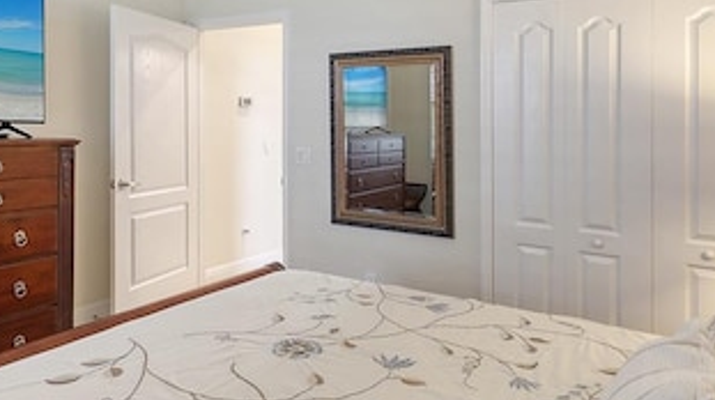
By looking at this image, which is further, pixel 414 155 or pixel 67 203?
pixel 414 155

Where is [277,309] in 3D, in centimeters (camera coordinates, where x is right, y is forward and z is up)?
(-28, 193, -36)

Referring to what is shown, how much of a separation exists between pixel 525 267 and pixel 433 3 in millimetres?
1571

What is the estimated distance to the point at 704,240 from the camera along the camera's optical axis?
268 centimetres

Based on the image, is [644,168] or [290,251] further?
[290,251]

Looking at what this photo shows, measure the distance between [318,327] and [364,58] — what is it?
208cm

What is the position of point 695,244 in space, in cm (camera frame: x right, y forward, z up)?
(156, 270, -20)

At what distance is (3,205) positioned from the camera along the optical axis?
248 cm

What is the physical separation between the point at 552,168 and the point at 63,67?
2928 mm

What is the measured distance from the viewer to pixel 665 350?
1122 mm

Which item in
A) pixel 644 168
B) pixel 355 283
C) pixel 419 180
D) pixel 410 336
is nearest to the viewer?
pixel 410 336

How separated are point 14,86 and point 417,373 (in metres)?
2.55

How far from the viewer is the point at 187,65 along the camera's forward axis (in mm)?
3879

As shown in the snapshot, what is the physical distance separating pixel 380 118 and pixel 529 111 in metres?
0.90

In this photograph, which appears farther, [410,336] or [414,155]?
[414,155]

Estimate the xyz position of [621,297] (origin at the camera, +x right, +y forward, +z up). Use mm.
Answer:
(1289, 2869, -466)

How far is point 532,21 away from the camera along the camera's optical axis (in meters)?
2.93

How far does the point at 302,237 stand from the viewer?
3805mm

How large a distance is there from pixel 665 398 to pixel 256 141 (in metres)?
4.66

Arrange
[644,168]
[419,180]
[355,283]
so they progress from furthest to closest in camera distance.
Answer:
1. [419,180]
2. [644,168]
3. [355,283]

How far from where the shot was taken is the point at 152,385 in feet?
4.43

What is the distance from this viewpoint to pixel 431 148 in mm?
3303

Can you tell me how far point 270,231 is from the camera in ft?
18.1
